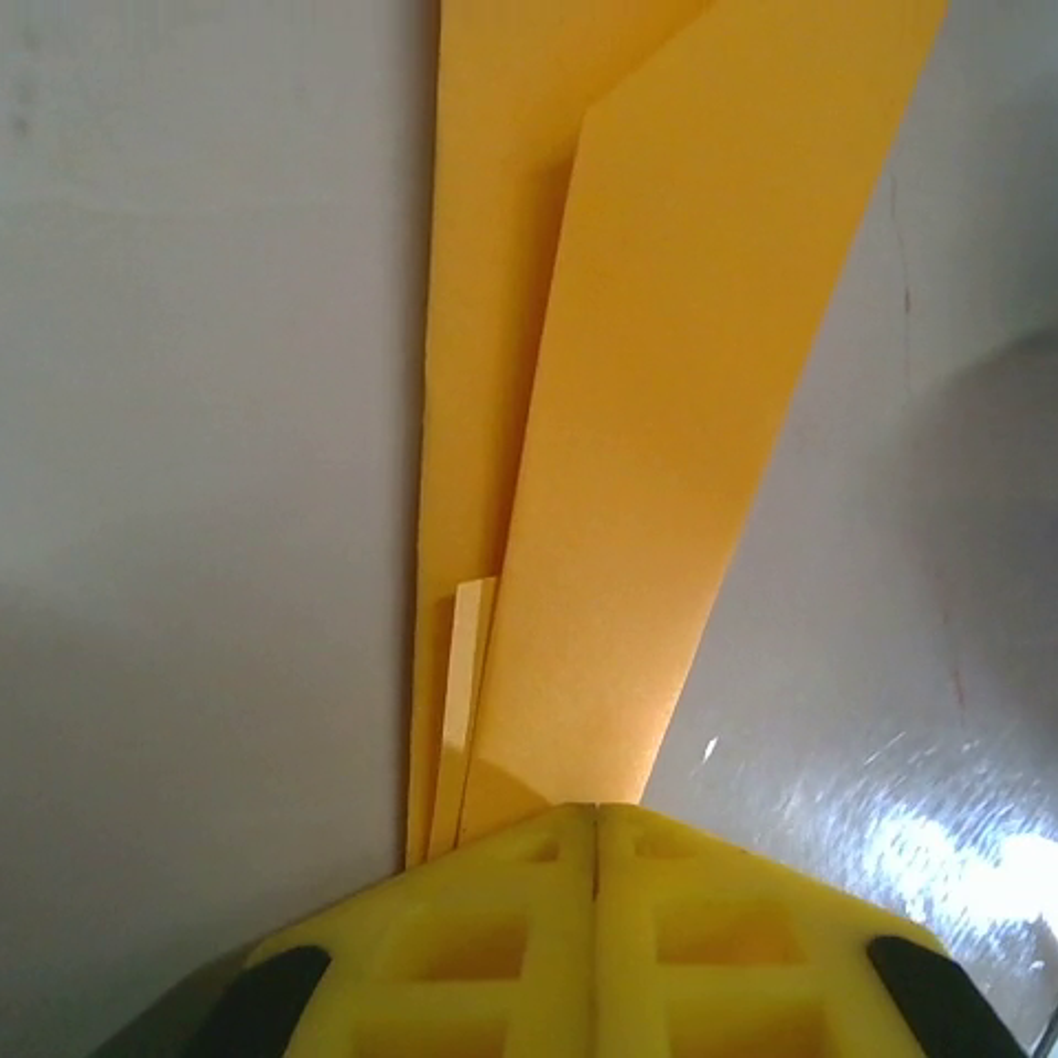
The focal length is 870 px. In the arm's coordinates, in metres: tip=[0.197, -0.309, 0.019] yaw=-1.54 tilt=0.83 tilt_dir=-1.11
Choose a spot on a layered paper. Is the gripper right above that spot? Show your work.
Layered paper: at (649, 397)
Spot straight below the gripper: (565, 834)
Error right in the picture ≈ 0.006 m
Error up in the picture ≈ 0.048 m
Picture right, in the arm's axes = (cos(yaw), sin(yaw)) = (cos(-1.54), sin(-1.54)) = (0.031, -1.000)
Picture up, in the arm's axes = (-sin(yaw), cos(yaw)) = (1.000, 0.031)
Move = error right × picture right + error up × picture up = 0.006 × (0.031, -1.000) + 0.048 × (1.000, 0.031) = (0.048, -0.005) m
New position = tip + move = (0.197, -0.309) + (0.048, -0.005) = (0.245, -0.314) m
Distance to move = √(0.048² + (-0.005)²) = 0.048 m
Lined up (within 0.02 m)? 0.048 ≥ 0.02, so no
